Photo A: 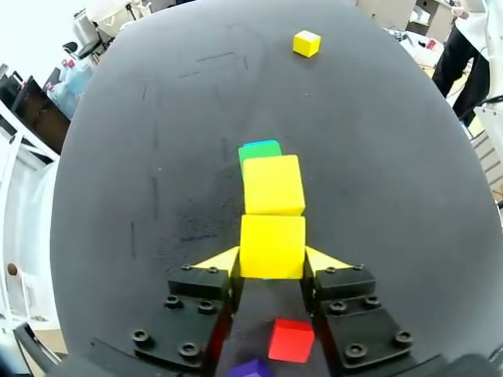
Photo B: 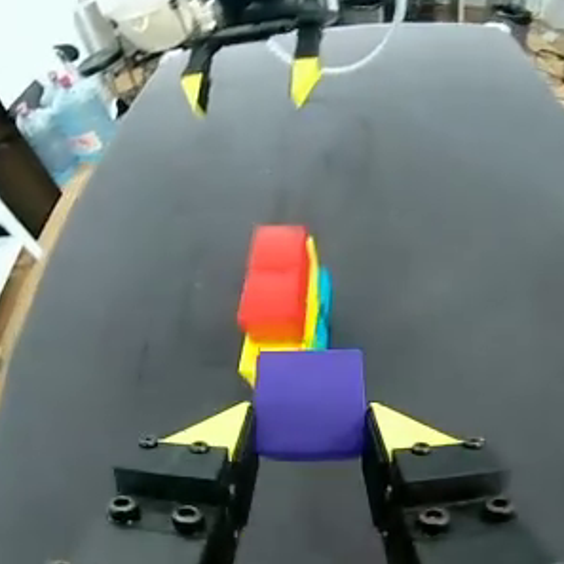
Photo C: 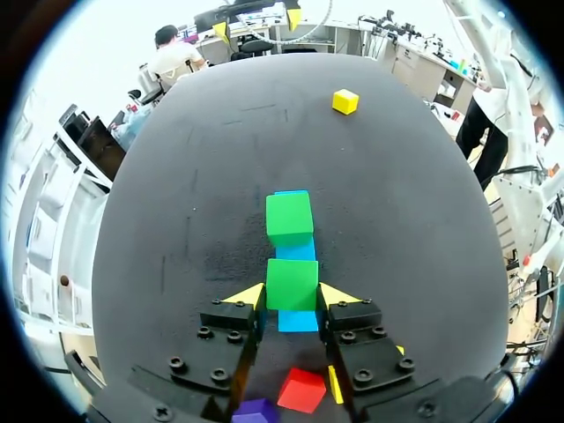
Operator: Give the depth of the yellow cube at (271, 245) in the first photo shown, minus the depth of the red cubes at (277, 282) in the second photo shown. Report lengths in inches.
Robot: -4.6 inches
